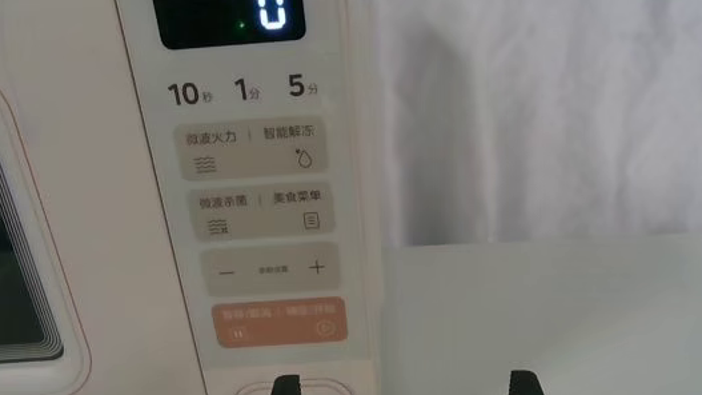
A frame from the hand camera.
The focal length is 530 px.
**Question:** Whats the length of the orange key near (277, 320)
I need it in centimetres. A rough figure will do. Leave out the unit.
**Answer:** 6

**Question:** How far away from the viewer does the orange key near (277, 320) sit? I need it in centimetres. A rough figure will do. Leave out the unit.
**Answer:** 23

